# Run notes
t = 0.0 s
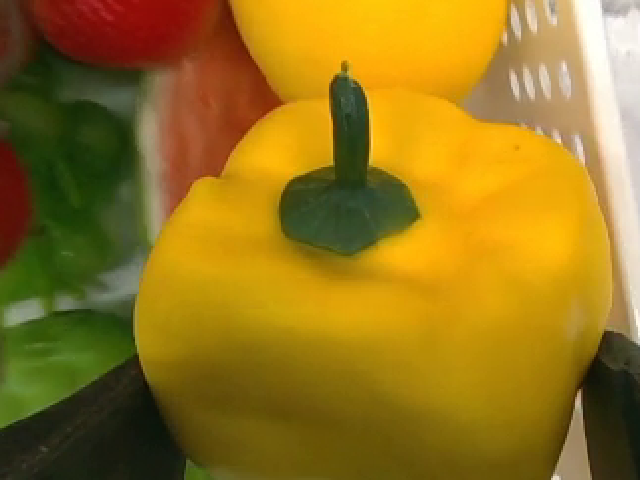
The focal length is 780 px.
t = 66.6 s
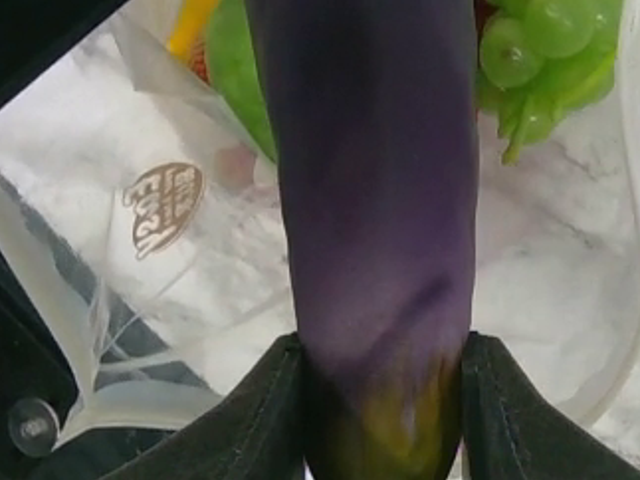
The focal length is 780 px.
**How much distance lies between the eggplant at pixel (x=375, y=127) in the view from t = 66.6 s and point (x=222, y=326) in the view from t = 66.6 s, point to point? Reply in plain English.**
Close to 9.9 inches.

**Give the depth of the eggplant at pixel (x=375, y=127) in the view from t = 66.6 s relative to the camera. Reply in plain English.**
Roughly 5.2 inches.

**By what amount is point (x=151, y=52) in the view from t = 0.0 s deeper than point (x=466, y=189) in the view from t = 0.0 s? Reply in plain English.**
By about 2.0 inches.

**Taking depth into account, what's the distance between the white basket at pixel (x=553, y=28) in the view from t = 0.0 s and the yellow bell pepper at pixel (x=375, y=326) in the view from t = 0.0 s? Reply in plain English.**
Around 3.6 inches, point to point.

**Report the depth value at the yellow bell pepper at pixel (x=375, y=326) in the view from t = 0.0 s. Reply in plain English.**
Estimated at 4.0 inches.

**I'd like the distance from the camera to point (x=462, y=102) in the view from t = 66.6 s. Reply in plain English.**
I'd estimate 5.5 inches.

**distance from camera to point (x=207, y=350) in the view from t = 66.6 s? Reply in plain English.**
Around 14.8 inches.

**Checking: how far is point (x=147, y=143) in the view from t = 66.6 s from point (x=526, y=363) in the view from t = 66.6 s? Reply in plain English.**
That's roughly 8.0 inches.

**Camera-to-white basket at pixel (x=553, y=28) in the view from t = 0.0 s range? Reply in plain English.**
The depth is 6.2 inches.

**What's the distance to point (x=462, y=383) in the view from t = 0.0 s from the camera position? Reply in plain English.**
About 4.0 inches from the camera.

